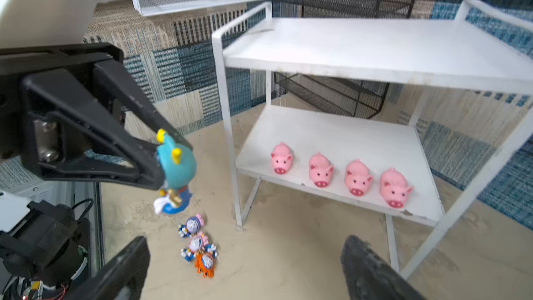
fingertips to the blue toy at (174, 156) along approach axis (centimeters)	4
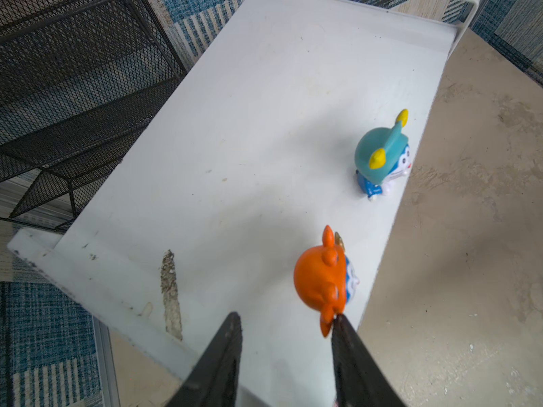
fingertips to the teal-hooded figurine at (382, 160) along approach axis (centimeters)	4
